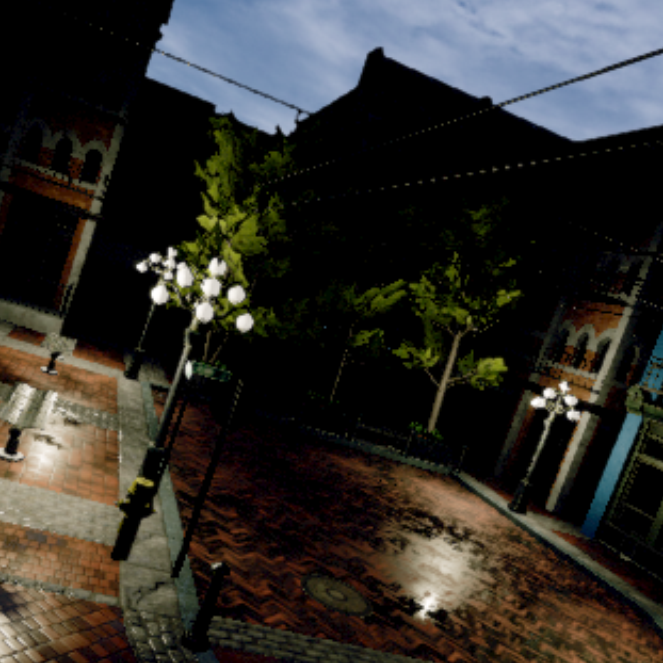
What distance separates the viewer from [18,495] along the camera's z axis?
8.28 meters

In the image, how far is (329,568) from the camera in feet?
33.6

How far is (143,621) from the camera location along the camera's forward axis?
6.57 metres

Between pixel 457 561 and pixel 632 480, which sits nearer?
pixel 457 561

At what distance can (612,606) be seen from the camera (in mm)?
13838

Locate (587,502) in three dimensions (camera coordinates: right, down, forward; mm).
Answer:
(7662, 5272, 21684)

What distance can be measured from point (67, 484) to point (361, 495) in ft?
24.6

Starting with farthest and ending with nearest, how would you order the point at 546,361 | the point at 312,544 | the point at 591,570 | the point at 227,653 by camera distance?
the point at 546,361 → the point at 591,570 → the point at 312,544 → the point at 227,653

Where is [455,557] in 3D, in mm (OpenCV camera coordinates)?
(2277, 4330, 13175)

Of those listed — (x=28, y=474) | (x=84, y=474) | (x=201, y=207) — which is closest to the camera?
(x=28, y=474)

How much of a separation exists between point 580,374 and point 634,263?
3.90 m

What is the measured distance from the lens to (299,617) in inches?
326

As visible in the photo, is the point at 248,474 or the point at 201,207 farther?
the point at 201,207

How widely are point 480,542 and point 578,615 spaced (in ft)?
9.12

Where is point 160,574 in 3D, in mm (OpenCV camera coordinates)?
(-2010, 2847, 7678)

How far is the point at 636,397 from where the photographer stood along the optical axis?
18.9 m

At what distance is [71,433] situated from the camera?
11579 millimetres

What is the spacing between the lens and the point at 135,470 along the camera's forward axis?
10887 millimetres

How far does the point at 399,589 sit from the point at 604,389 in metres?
12.7

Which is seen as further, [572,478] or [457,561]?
[572,478]

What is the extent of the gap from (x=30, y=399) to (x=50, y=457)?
1.27 metres

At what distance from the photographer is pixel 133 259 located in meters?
24.9

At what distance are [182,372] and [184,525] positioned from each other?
7.51 feet
